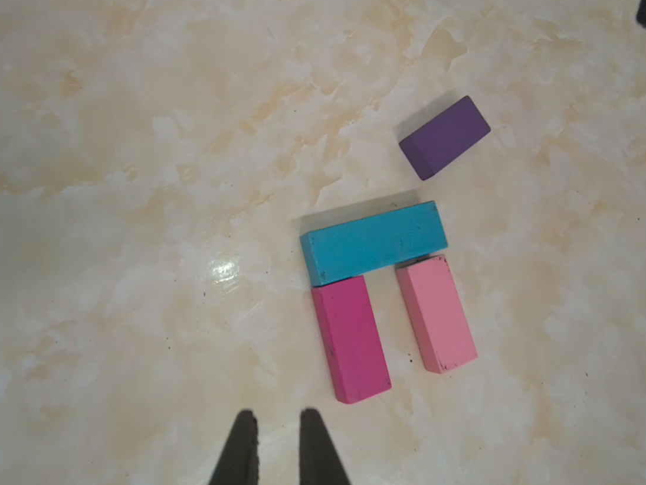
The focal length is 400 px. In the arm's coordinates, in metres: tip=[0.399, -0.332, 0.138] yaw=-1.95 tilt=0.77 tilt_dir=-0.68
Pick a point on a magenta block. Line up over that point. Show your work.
Magenta block: pixel (350, 339)
Going straight down, the gripper lands at: (217, 374)
Error right in the picture ≈ 0.070 m
Error up in the picture ≈ 0.016 m
Picture right, in the arm's axes = (cos(yaw), sin(yaw)) = (cos(-1.95), sin(-1.95)) = (-0.370, -0.929)
Picture up, in the arm's axes = (-sin(yaw), cos(yaw)) = (0.929, -0.370)
Move = error right × picture right + error up × picture up = 0.070 × (-0.370, -0.929) + 0.016 × (0.929, -0.370) = (-0.011, -0.071) m
Goal = tip + move = (0.399, -0.332) + (-0.011, -0.071) = (0.388, -0.403) m
Distance to move = √((-0.011)² + (-0.071)²) = 0.072 m
Lined up to begin with (within 0.02 m)? 0.072 ≥ 0.02, so no
